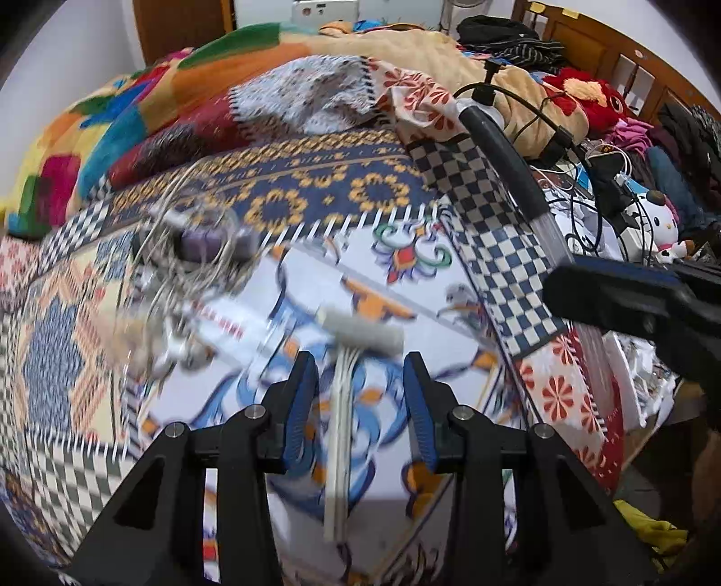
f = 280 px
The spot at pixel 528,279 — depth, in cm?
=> Roughly 23.3 centimetres.
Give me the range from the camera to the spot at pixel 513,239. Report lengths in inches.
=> Looks like 9.7 inches.
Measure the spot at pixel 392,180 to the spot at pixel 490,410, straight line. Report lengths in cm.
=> Looks like 16.1 centimetres.
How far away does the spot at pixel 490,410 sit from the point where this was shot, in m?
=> I'd say 0.114 metres.
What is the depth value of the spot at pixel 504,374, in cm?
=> Roughly 12.3 centimetres from the viewpoint.
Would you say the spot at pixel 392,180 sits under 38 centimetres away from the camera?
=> yes
